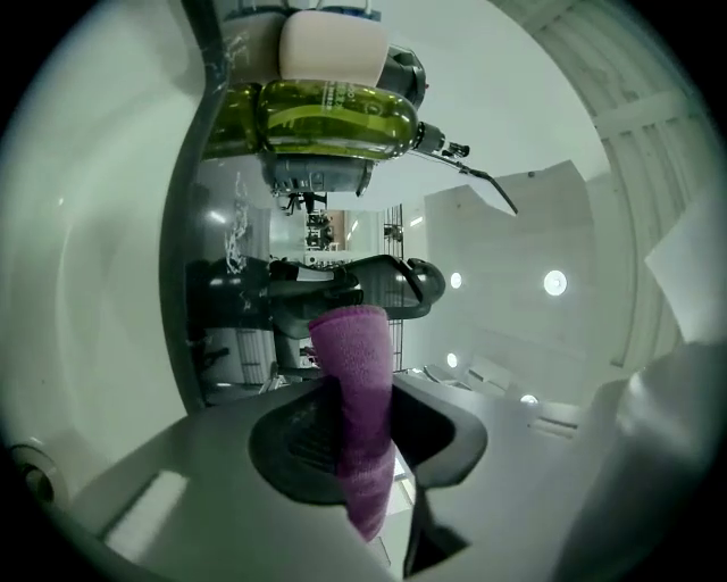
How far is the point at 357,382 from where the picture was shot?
8.0 centimetres

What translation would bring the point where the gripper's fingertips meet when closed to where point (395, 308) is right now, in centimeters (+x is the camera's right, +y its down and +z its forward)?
(11.9, 1.5, 53.8)

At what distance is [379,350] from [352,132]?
0.156 metres

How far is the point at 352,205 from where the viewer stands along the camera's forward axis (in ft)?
10.386

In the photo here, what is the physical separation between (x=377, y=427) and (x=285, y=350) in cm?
65.8

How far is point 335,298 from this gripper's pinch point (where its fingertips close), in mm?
602

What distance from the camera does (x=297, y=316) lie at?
59.3cm

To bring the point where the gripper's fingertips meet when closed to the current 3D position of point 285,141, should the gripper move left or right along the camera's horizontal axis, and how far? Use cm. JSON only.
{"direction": "left", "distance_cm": 6.9}

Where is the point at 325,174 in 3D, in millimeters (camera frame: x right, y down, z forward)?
(-335, -1052, 1364)

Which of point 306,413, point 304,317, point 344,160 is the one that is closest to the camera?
point 306,413

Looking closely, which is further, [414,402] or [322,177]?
[322,177]

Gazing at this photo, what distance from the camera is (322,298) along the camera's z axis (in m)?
0.692

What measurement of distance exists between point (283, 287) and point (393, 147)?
2.020 ft

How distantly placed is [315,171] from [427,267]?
4.257 feet

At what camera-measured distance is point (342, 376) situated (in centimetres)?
8.2

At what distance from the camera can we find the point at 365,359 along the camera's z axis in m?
0.081

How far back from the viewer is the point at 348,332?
0.268 ft

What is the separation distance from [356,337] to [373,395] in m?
0.032

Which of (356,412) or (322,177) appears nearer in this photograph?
(356,412)

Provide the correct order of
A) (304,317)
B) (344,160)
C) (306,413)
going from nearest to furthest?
(306,413)
(304,317)
(344,160)

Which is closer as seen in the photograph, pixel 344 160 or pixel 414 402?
pixel 414 402

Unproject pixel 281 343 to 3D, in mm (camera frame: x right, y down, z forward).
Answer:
(-306, 200, 597)

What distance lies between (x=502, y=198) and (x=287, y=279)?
3.696ft

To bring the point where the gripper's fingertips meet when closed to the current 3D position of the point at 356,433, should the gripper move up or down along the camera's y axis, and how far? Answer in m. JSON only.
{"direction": "down", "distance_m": 0.024}

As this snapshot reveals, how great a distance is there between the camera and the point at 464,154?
130 millimetres

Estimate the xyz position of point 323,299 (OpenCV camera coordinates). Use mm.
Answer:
(-160, 36, 689)

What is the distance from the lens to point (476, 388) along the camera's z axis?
3948 mm
